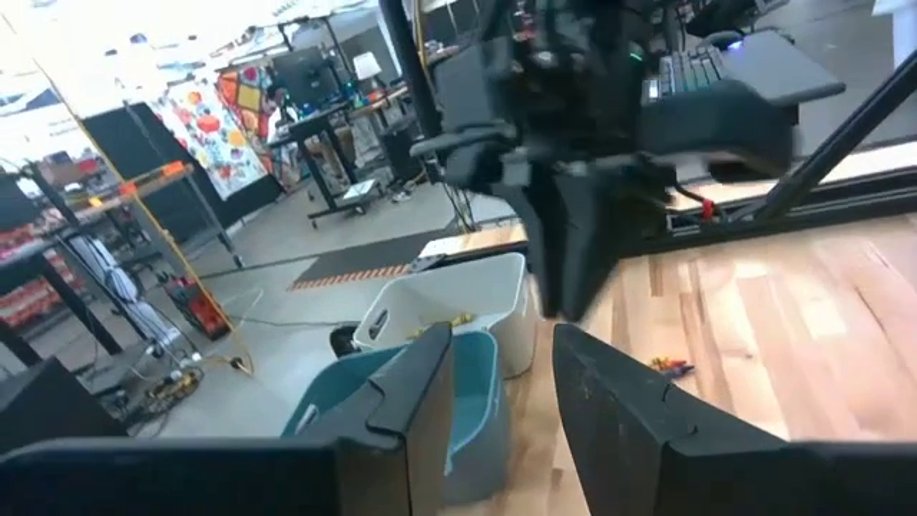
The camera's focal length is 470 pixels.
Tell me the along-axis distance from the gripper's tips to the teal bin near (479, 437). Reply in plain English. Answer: Moving straight along its axis, the tool tip reaches the level of the teal bin near (479, 437) after 7.3 inches.
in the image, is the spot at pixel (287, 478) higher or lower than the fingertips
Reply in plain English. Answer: In the image, the spot at pixel (287, 478) appears lower than the fingertips.
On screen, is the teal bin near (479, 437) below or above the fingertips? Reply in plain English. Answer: The teal bin near (479, 437) appears below the fingertips in the picture.
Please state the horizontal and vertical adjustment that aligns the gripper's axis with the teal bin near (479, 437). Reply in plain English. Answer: Aligning the claw with the teal bin near (479, 437) in the gripper's frame takes 0.1 inches to the right and 7.4 inches down.
